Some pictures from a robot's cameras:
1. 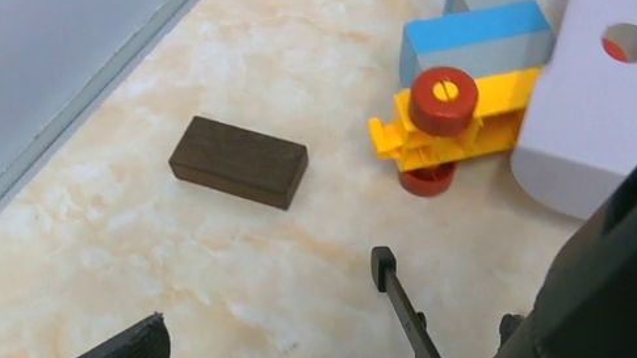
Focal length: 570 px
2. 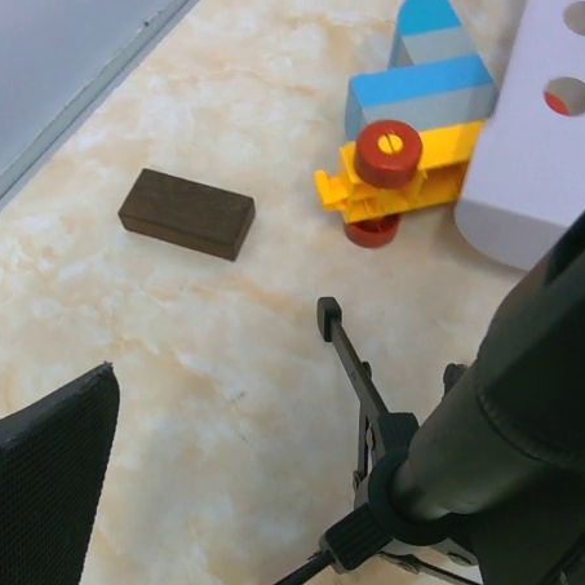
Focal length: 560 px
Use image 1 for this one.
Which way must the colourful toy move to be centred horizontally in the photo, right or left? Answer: left
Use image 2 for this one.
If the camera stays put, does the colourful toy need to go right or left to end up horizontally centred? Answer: left
